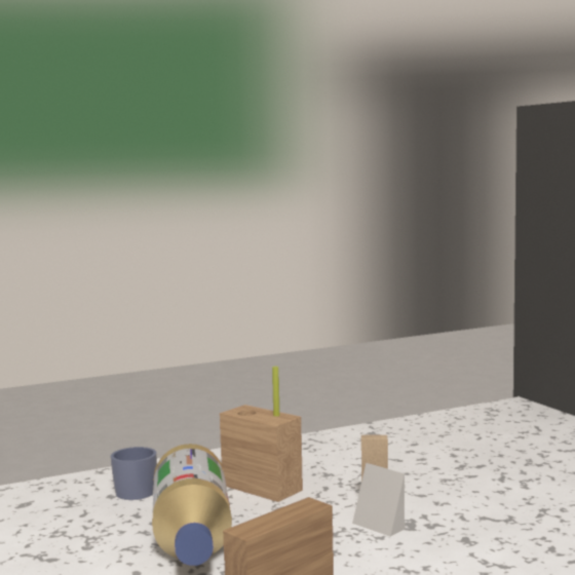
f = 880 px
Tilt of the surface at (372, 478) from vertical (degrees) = 22
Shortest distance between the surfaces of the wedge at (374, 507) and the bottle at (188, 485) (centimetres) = 11.6
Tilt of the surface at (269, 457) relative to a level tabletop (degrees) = 90
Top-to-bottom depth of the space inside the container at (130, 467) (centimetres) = 3.9
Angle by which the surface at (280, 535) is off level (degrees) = 90
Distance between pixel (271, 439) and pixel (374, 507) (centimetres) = 12.3
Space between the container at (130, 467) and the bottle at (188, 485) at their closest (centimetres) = 3.8
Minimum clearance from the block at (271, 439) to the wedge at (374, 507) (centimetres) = 8.7
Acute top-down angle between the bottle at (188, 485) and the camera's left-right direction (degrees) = 82
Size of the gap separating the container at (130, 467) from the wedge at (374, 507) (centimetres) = 21.0
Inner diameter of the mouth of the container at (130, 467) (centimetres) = 4.0
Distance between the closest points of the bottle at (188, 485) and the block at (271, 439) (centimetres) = 4.1
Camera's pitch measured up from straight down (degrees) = 82
